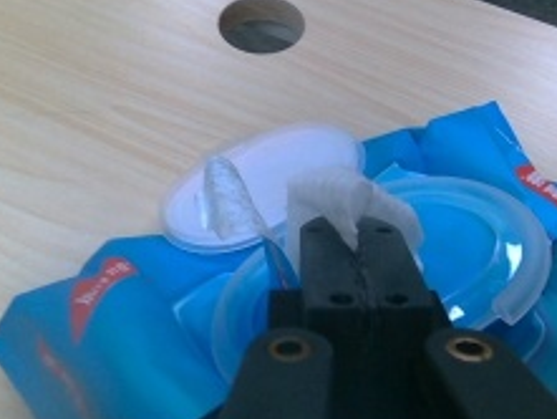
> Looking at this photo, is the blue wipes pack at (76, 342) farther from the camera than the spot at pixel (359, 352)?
yes
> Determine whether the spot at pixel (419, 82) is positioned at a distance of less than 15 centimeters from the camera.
no
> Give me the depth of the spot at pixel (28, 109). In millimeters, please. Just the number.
281
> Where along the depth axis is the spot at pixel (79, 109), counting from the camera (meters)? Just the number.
0.282
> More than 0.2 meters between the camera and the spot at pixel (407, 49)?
yes
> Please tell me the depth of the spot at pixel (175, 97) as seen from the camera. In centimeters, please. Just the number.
28.8
